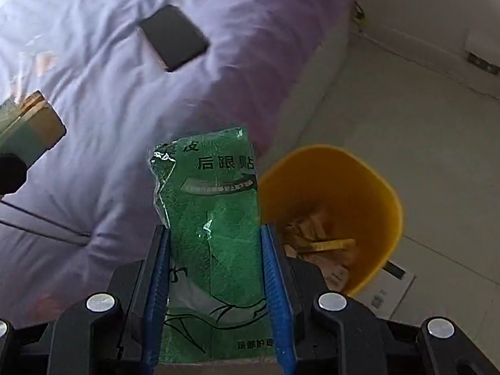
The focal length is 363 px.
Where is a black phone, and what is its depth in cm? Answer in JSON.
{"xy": [173, 36], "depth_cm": 55.2}
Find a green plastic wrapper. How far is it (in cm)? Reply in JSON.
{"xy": [212, 214], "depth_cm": 12.4}
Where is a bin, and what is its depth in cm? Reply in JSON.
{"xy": [380, 219], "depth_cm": 51.8}
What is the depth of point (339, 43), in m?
0.919
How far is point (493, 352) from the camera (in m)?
0.551
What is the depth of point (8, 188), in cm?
13.4
